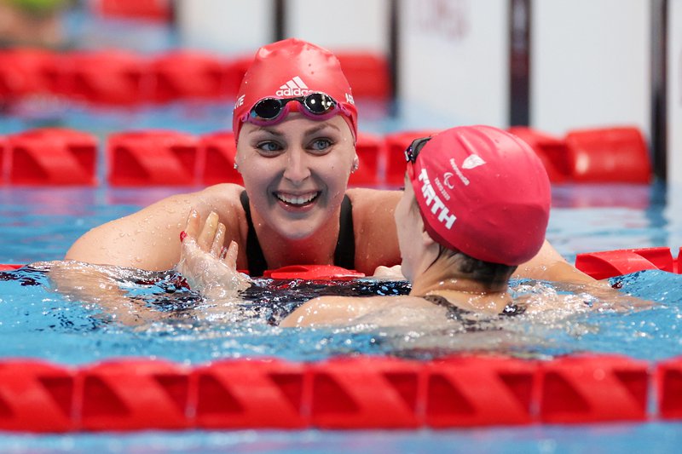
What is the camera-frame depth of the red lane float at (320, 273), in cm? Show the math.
Edge pixels: (263, 273), (364, 273)
Physical span parallel to the image plane ≈ 34.2 cm
Span in the image = 364 − 263 = 101 px
Focal length ≈ 2260 px
Depth = focal length × physical span / span in the image = 2260 × 34.2 / 101 = 765.3 cm
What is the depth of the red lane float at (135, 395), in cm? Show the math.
Edge pixels: (82, 394), (185, 394)
Physical span parallel to the image plane ≈ 24.0 cm
Span in the image = 185 − 82 = 103 px
Depth = focal length × physical span / span in the image = 2260 × 24.0 / 103 = 526.6 cm
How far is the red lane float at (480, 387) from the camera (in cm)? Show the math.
Edge pixels: (426, 394), (532, 393)
Physical span parallel to the image plane ≈ 25.0 cm
Span in the image = √((532 − 426)² + (394 − 393)²) = 106 px
Depth = focal length × physical span / span in the image = 2260 × 25.0 / 106 = 533.0 cm
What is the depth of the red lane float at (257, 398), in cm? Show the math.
Edge pixels: (196, 394), (301, 394)
Physical span parallel to the image plane ≈ 24.5 cm
Span in the image = 301 − 196 = 105 px
Depth = focal length × physical span / span in the image = 2260 × 24.5 / 105 = 527.3 cm
